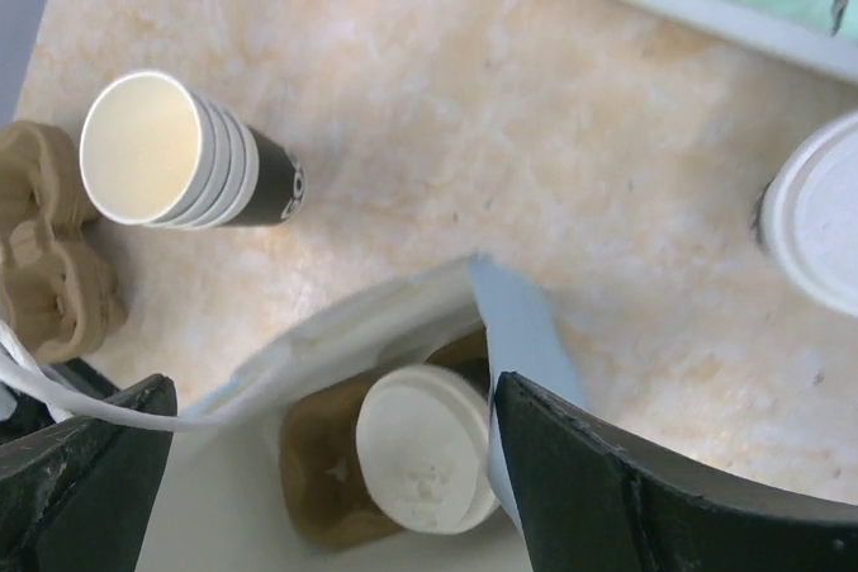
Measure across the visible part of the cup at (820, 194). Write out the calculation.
Physical span ≈ 7.2 cm
Opposite edges: (820, 130), (820, 302)
Span in the image = 302 - 130 = 172 px
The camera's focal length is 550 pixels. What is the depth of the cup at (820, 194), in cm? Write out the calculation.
Depth = focal length · physical span / span in the image = 550 · 7.2 / 172 = 23.0 cm
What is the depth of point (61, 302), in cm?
52.4
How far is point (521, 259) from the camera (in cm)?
38.4
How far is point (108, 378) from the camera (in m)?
0.55
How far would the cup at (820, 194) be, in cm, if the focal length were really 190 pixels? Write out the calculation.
Depth = focal length · physical span / span in the image = 190 · 7.2 / 172 = 8.0 cm
